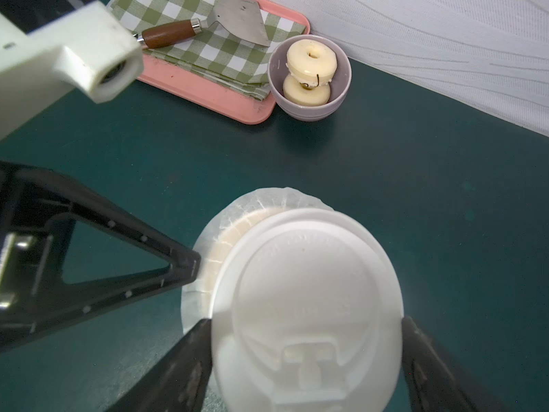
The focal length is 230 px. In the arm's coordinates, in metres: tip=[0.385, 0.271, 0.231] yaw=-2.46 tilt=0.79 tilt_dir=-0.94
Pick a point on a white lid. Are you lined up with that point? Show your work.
White lid: pixel (304, 303)
Going straight down, the gripper lands at: (298, 334)
Error right in the picture ≈ 0.002 m
Error up in the picture ≈ 0.011 m
Picture right, in the arm's axes = (cos(yaw), sin(yaw)) = (cos(-2.46), sin(-2.46)) = (-0.777, -0.630)
Picture up, in the arm's axes = (-sin(yaw), cos(yaw)) = (0.630, -0.777)
Move = error right × picture right + error up × picture up = 0.002 × (-0.777, -0.630) + 0.011 × (0.630, -0.777) = (0.005, -0.010) m
New position = tip + move = (0.385, 0.271) + (0.005, -0.010) = (0.390, 0.261) m
Distance to move = √(0.005² + (-0.010)²) = 0.011 m
Lined up (within 0.02 m)? 0.011 < 0.02, so yes
